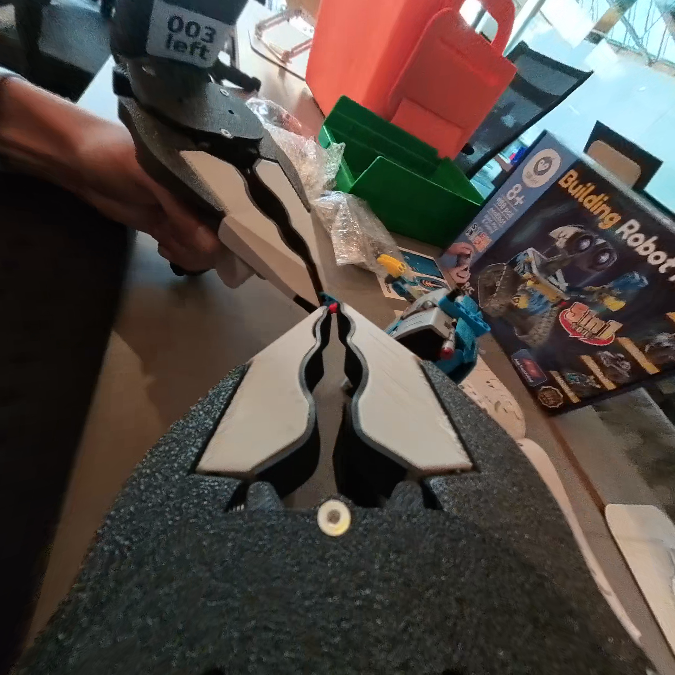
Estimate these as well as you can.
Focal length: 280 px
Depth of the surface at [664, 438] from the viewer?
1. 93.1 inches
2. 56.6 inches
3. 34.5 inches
1
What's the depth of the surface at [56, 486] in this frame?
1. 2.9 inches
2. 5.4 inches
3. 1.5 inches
2
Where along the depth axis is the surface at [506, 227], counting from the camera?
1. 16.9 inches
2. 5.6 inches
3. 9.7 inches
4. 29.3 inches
1
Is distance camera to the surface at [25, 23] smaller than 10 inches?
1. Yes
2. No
2
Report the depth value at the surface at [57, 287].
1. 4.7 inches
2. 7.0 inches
2
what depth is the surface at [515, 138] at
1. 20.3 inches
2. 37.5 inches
2
